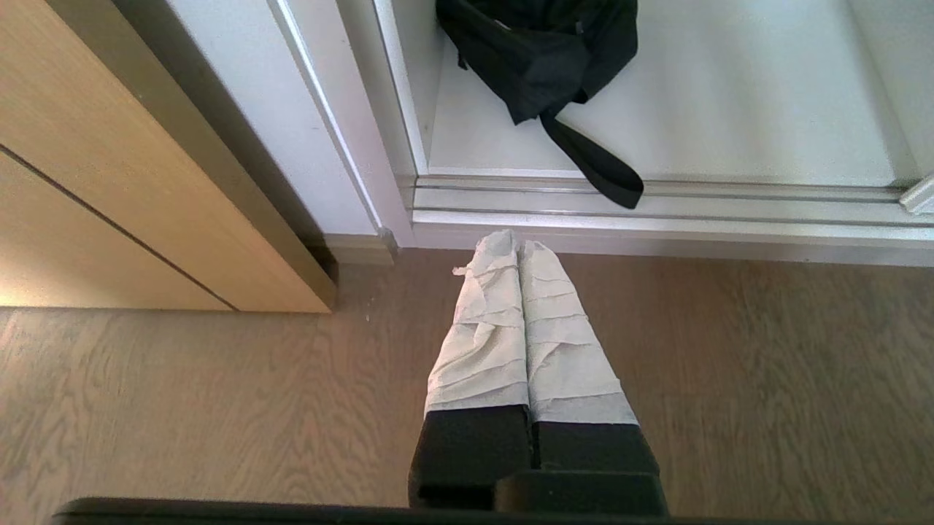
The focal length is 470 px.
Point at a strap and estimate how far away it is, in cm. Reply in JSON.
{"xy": [611, 176], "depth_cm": 73.0}
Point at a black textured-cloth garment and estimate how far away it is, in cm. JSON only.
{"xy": [546, 48], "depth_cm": 71.5}
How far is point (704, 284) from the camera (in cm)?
75.9
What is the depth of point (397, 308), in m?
0.75
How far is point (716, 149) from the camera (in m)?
0.76
